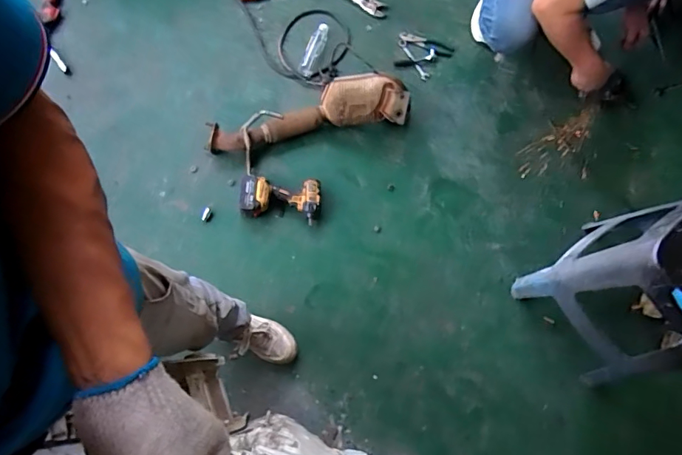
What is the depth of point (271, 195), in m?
1.384
